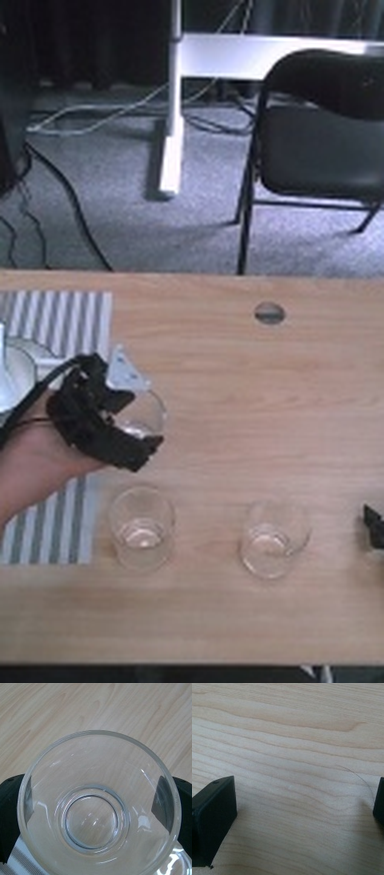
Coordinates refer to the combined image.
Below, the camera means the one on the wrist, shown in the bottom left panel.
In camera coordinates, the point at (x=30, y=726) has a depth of 0.29 m.
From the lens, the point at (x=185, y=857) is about 0.22 m away.
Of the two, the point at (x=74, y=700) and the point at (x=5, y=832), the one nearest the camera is the point at (x=5, y=832).
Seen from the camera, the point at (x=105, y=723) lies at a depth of 0.29 m.
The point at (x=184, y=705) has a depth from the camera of 0.30 m.
